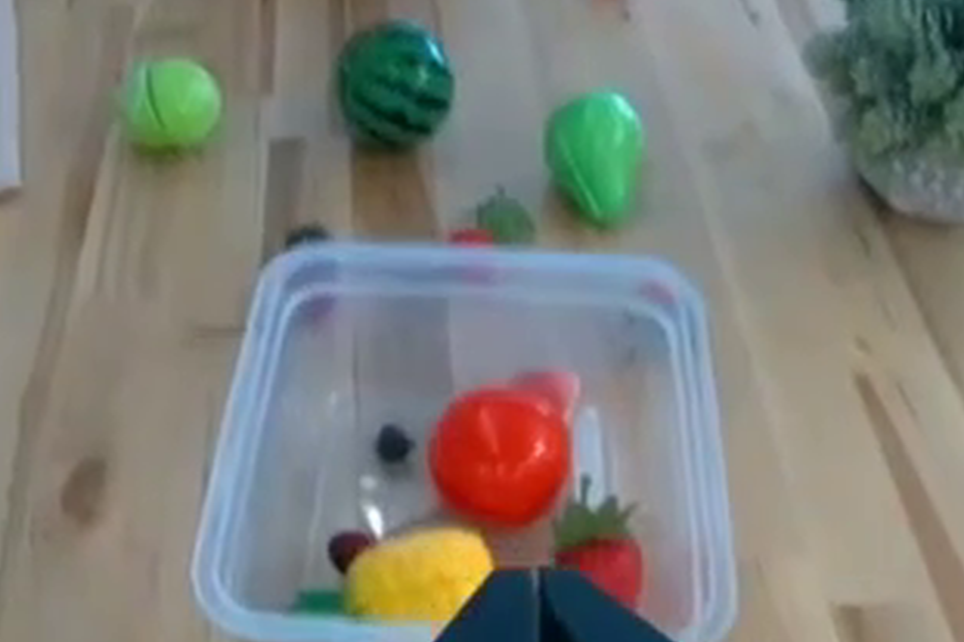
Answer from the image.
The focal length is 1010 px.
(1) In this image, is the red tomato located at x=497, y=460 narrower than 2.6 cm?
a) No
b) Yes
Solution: a)
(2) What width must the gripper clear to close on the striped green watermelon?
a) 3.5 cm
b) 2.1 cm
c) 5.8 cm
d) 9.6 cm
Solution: c)
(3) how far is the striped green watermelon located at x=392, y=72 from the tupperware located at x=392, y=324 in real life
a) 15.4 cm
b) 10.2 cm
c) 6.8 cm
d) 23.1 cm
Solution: a)
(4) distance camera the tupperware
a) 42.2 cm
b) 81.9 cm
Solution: a)
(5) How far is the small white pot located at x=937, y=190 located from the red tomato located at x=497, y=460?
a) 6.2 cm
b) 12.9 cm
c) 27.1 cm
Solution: c)
